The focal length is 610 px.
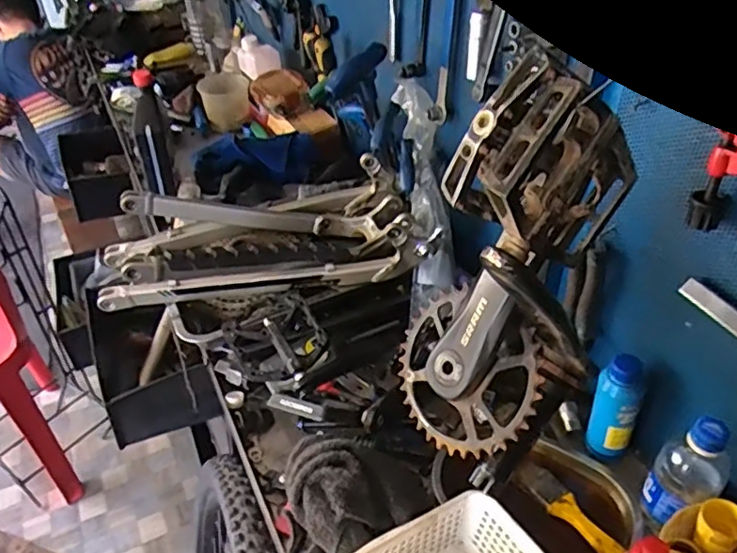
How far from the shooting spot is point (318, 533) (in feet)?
1.92

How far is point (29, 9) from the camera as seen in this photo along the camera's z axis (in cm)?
240.1

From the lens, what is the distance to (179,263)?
73.6 cm

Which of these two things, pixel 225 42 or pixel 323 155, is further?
pixel 225 42

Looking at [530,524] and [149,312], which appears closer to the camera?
[530,524]

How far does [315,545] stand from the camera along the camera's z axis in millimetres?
609

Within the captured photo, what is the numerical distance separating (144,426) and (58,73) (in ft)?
5.39

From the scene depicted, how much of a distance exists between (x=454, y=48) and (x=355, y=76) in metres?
0.14

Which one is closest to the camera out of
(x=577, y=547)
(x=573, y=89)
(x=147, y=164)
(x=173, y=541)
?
(x=573, y=89)

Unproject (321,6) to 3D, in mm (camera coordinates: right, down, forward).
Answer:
(-88, -513, 1159)

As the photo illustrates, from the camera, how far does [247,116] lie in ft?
4.62

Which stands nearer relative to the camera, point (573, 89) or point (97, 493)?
point (573, 89)

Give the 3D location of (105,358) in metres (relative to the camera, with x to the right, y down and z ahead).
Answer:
(-0.496, 0.155, 1.152)

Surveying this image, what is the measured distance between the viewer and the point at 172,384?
3.330ft

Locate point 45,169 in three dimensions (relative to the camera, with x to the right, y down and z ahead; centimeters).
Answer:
(-120.3, -39.8, 227.6)

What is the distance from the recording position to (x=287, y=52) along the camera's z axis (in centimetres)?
142.8

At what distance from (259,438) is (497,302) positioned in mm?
426

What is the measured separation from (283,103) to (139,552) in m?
1.15

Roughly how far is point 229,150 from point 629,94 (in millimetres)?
740

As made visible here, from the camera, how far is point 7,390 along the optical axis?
4.790 feet

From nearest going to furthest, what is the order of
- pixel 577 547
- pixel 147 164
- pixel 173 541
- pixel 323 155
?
pixel 577 547 → pixel 147 164 → pixel 323 155 → pixel 173 541

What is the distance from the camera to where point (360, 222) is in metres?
0.92
